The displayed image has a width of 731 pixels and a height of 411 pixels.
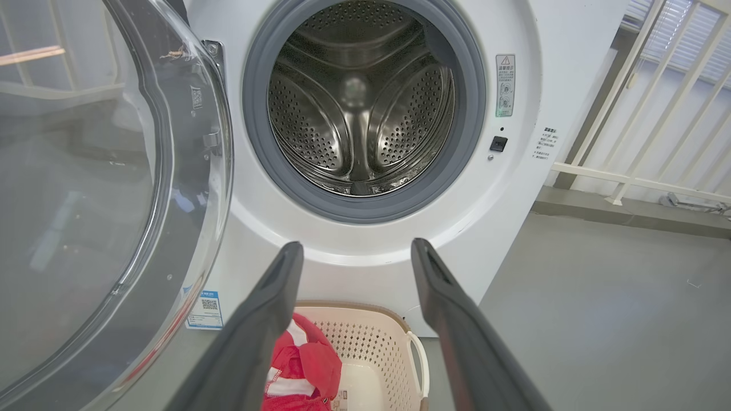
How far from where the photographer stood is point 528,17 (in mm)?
324

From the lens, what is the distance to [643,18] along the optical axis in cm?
105.8

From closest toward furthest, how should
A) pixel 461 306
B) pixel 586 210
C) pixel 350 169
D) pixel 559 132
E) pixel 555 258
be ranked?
pixel 461 306, pixel 559 132, pixel 350 169, pixel 555 258, pixel 586 210

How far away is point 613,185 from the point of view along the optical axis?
4.822 feet

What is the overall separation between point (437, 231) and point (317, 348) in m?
0.257

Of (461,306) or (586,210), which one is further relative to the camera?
(586,210)

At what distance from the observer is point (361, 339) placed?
1.706 feet

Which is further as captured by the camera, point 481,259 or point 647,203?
point 647,203

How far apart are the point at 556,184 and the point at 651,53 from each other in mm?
676

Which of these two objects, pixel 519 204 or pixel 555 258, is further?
pixel 555 258

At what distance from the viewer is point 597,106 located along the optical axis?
4.105 ft

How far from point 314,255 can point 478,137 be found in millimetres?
313

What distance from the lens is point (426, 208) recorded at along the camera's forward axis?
0.461m

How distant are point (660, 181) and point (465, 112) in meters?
1.803

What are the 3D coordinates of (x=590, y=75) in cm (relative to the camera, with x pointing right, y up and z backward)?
(29.5, 16.6, -35.7)

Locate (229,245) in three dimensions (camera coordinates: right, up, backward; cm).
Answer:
(-20.8, -6.9, -43.4)

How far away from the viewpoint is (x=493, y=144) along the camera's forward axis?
0.412 metres

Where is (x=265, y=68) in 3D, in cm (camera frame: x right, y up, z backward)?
(-11.8, 15.9, -33.6)

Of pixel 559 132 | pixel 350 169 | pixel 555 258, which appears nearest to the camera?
pixel 559 132

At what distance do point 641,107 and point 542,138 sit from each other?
4.462 feet

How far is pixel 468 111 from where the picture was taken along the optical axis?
0.386m

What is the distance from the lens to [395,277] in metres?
0.500

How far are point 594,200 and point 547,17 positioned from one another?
1490mm
